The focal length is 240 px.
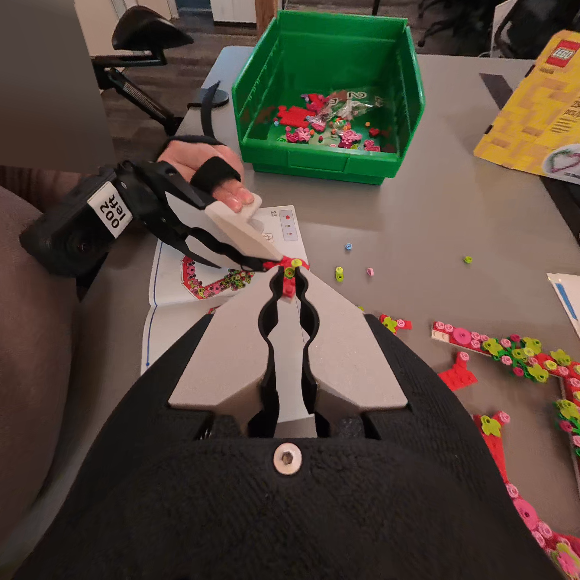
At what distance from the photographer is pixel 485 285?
269mm

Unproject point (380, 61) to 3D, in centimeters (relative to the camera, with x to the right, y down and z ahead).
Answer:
(15.9, -40.4, 43.0)

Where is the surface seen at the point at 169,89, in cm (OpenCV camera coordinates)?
(-102.4, -169.7, 206.0)

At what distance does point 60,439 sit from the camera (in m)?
0.194

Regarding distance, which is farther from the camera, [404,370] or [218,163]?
[218,163]

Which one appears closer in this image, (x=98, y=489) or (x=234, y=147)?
(x=98, y=489)

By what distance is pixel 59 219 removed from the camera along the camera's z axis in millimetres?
176

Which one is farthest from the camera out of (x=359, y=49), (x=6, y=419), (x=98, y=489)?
(x=359, y=49)

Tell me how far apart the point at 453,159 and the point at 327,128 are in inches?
8.12

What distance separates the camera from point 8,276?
16.9 cm

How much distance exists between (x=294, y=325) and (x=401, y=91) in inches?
14.00

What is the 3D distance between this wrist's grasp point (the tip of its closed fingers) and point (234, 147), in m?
0.329

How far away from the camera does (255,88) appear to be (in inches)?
12.71

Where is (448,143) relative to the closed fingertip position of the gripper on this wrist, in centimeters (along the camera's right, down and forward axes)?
(26.0, -22.7, 24.6)

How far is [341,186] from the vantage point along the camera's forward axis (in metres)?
0.346

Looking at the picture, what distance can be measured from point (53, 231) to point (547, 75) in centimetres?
52.6

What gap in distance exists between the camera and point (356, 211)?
0.322m

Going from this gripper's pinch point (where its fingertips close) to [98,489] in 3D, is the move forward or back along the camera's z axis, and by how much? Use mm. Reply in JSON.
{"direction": "back", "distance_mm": 104}

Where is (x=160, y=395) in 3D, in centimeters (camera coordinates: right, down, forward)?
(-3.5, 2.9, 6.7)

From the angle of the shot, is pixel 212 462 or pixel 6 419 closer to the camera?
pixel 212 462

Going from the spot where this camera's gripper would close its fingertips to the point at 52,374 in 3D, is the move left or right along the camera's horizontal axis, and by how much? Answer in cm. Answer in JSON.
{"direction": "left", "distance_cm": 18.0}

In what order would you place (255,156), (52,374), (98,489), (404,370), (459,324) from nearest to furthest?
(98,489)
(404,370)
(52,374)
(459,324)
(255,156)

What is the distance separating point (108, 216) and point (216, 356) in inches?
7.97

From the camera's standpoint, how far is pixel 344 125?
0.403 metres

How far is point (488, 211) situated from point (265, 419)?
37.5 cm

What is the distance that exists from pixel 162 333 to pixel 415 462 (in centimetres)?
23.8

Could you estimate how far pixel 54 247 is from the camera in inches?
6.68
